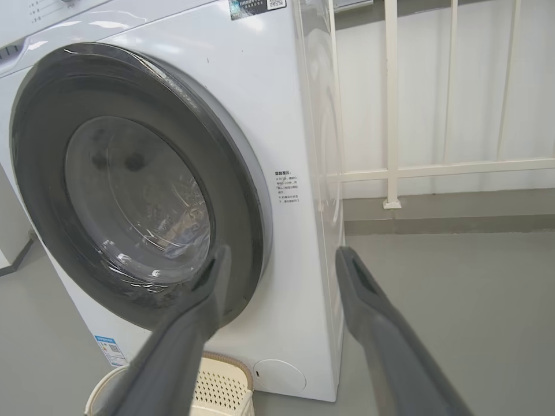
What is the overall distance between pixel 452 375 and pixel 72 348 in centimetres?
97.5

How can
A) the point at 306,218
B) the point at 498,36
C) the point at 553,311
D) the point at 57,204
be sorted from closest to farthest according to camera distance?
the point at 306,218 < the point at 57,204 < the point at 553,311 < the point at 498,36

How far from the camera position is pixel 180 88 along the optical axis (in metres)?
0.316

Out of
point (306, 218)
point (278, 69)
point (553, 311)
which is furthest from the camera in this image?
point (553, 311)

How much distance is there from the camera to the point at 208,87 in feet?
1.148

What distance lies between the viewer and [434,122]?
103.2 cm

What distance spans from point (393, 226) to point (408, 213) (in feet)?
0.248

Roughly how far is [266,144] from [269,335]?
0.324m

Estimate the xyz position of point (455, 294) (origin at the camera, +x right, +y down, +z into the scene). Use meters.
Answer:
(0.486, 0.238, 0.768)

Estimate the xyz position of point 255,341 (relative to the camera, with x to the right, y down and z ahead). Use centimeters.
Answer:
(-3.7, 23.5, 49.8)

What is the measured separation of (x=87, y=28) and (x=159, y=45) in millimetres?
114

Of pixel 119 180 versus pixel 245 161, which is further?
pixel 119 180

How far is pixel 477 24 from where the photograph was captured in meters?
0.895

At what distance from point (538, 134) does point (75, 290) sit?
4.788 feet

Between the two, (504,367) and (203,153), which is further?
(504,367)

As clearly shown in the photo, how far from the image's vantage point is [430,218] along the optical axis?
1052 millimetres

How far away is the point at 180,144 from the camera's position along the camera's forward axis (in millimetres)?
363

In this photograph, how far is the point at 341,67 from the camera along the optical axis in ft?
3.371

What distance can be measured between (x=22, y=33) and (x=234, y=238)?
1.424 ft

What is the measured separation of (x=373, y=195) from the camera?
3.930ft

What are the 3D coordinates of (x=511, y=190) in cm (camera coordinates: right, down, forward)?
(93.5, -7.0, 110.9)

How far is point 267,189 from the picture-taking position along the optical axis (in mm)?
384

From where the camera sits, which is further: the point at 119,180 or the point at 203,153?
the point at 119,180
